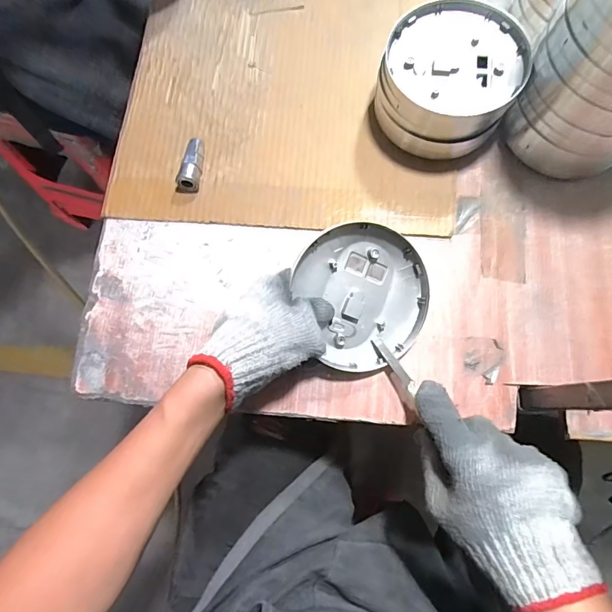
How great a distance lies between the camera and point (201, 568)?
0.44 meters

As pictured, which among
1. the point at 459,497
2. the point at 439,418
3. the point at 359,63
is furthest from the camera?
the point at 359,63

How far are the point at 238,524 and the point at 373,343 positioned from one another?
0.796 feet

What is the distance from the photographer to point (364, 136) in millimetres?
463

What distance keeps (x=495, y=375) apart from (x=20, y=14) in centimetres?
71.2

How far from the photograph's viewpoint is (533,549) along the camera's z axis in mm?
285

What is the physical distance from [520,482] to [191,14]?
0.60 meters

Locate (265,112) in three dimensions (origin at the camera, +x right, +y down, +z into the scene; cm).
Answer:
(-4.6, -21.8, 47.5)

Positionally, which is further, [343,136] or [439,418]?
[343,136]

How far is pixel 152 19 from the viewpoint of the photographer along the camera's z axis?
0.52 metres

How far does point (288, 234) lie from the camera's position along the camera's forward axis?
447 mm

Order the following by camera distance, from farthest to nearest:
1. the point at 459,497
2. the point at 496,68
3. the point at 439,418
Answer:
the point at 496,68, the point at 439,418, the point at 459,497

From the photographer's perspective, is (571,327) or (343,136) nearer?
(571,327)

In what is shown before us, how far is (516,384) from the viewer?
1.312 ft

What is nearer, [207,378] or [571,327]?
[207,378]

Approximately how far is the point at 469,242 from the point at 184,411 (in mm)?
321

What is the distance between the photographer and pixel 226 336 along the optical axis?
336 millimetres

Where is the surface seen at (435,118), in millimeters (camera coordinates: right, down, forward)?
(130, -189, 418)

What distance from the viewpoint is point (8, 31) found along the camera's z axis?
0.54 metres

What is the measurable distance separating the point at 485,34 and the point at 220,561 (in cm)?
59.5

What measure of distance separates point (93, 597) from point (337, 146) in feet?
1.48

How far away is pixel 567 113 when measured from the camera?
1.263 feet

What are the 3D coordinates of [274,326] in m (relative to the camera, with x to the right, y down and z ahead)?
(-0.025, 0.016, 0.336)
